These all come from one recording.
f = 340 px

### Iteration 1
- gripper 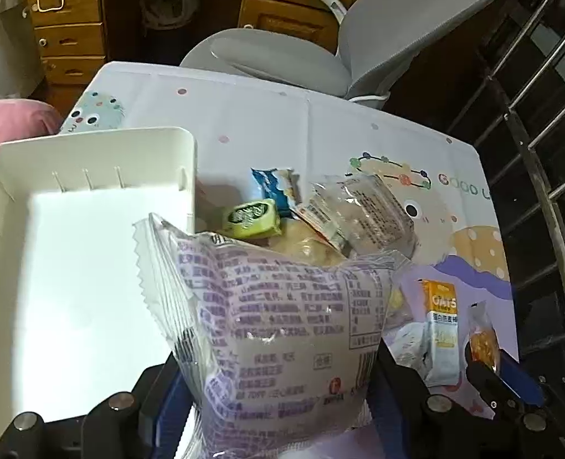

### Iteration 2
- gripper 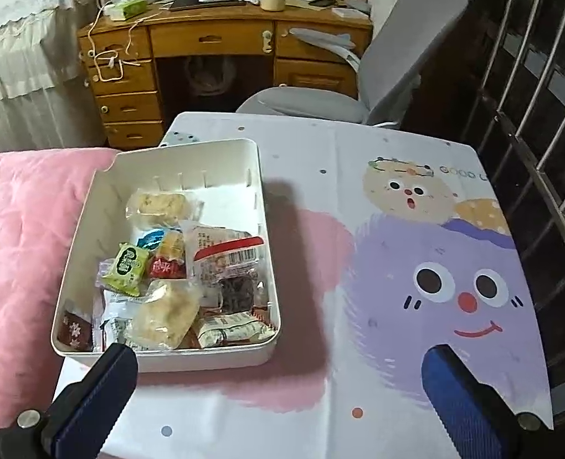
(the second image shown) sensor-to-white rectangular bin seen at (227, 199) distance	0.528 m
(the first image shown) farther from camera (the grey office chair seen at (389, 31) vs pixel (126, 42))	pixel (126, 42)
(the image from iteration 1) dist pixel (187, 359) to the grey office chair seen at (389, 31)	0.684 m
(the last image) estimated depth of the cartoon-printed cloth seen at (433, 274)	0.452 m
